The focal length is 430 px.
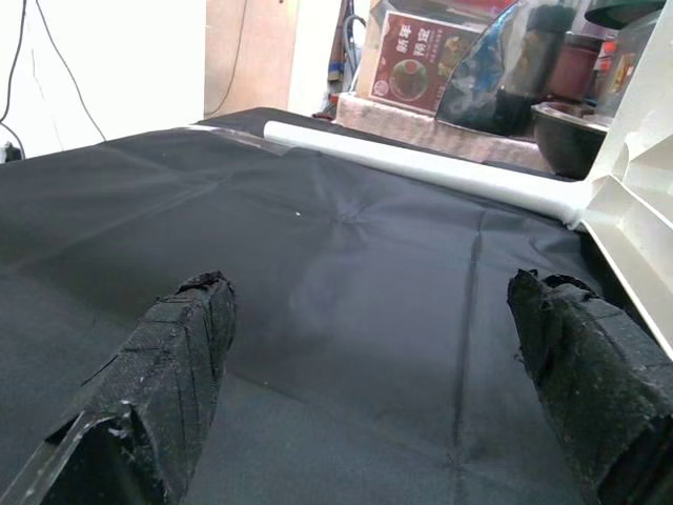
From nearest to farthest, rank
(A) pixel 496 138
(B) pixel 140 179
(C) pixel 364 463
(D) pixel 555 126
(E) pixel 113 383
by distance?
(E) pixel 113 383 → (C) pixel 364 463 → (B) pixel 140 179 → (D) pixel 555 126 → (A) pixel 496 138

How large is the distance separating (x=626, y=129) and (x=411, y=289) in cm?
28.3

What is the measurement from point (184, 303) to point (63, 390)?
0.406ft

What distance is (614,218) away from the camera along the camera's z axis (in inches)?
14.64

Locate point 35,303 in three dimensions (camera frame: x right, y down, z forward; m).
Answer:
(-0.146, 0.027, 0.207)

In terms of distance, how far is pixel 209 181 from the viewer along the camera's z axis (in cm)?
38.5

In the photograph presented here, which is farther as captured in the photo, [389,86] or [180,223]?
[389,86]

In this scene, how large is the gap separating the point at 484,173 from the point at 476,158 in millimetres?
575

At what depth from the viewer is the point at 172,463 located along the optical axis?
7.0 centimetres

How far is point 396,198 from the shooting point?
0.433 m

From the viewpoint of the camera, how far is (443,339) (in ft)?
0.799

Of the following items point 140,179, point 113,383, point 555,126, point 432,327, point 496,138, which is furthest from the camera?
point 496,138

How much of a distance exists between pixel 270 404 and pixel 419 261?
177 mm

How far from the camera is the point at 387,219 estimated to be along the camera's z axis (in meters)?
0.382

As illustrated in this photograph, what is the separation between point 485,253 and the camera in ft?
1.172

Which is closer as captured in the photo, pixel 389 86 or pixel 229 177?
pixel 229 177

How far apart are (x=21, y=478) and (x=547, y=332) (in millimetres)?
89

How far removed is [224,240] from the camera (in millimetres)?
296

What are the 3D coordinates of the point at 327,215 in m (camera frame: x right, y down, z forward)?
(-0.007, -0.028, 0.368)

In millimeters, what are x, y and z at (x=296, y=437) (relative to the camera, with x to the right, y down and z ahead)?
(-16, 75, 168)

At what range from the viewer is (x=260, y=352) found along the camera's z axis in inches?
8.12

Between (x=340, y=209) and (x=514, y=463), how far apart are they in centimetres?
25.0

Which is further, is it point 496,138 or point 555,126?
point 496,138
